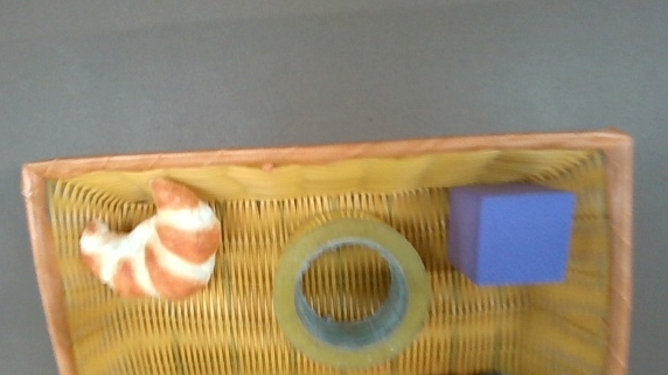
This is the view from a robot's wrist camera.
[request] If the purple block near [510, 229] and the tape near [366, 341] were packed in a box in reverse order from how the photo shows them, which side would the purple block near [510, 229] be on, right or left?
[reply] Left.
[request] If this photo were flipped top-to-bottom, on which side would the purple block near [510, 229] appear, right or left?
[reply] Right.
